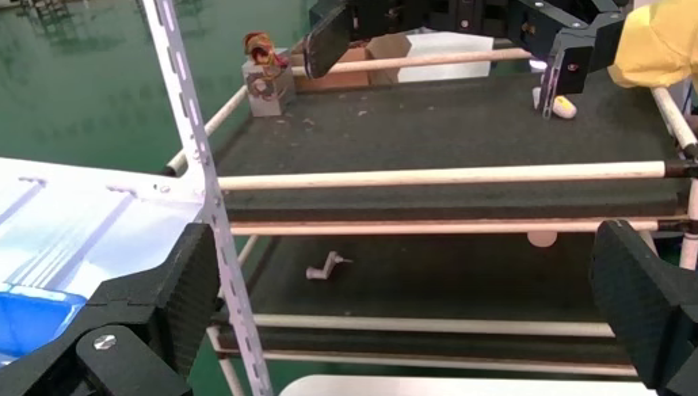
depth from camera for the point at column 373, row 216
In m, please. No need to be exact. Digits only.
1.2
Does the point at column 391, row 72 or the point at column 353, row 159 sit farther from the camera?
point at column 391, row 72
Quick one: the point at column 258, row 204 or the point at column 374, row 297, which is farther out from the camera?
point at column 374, row 297
How far is the point at column 340, row 271 from me, looking through this camera? In m, please. No need to be exact. Digits only.
1.7
